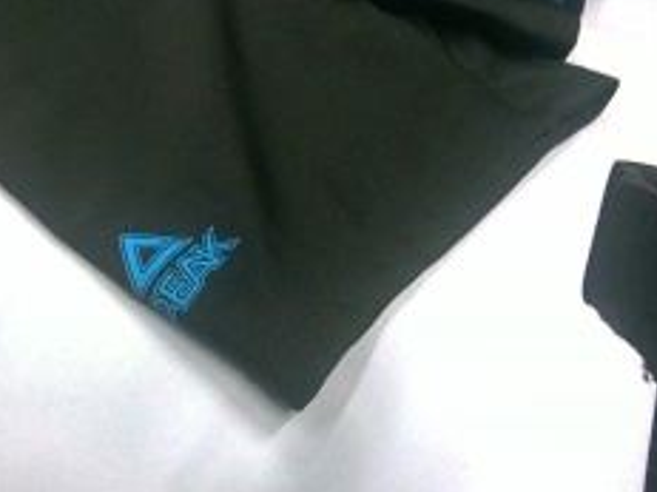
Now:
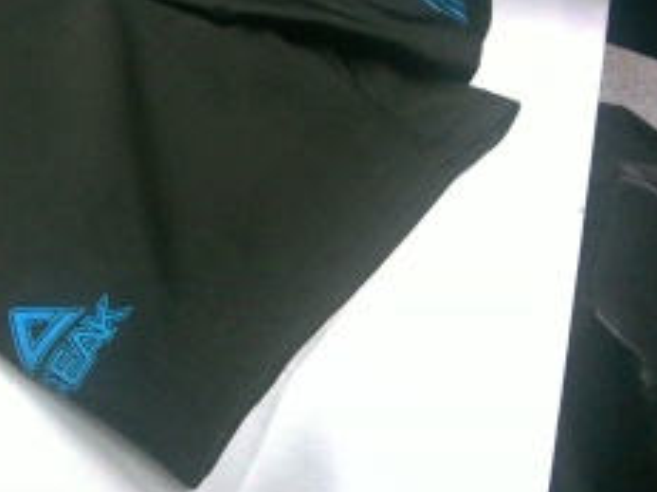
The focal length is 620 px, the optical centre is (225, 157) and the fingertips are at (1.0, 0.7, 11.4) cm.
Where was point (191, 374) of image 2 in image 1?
[296, 304]
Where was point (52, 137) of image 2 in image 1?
[154, 83]
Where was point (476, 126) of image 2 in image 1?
[572, 101]
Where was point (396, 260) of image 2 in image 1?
[493, 221]
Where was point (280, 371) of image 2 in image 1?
[382, 309]
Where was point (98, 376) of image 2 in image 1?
[206, 300]
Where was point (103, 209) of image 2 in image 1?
[206, 150]
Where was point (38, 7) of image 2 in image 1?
out of view
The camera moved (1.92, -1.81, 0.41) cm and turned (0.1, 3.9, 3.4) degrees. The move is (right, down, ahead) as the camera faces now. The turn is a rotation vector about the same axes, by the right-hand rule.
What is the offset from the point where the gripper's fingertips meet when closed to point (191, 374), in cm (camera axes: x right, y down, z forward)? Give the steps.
In image 1: (296, 304)
Lens distortion: small
Corrected for the turn = (296, 304) rotated by (-0.1, -3.9, -3.4) degrees = (262, 301)
Disparity in y = 301 - 374 = -73 px
Pixels from centre = 301 - 157 = 144 px
Depth = (focal length × move down - pixels from centre × move ahead) / disparity = (620 × (-1.81) - 144 × 0.41) / (-73) = (-1122.2 - 59.04) / (-73) = -1181.24 / (-73) = 16.2 cm
Right of the camera = (x - centre x) × depth / focal length = (191 - 225) × 16.2 / 620 = -0.9 cm
Down from the camera = (y - centre y) × depth / focal length = (374 - 157) × 16.2 / 620 = 5.7 cm
Offset = (right, down, depth) - fingertips = (-0.9, 5.7, 16.2) - (1.0, 0.7, 11.4) = (-1.9, 5.0, 4.8) cm
Is that point where the fingertips would close? no
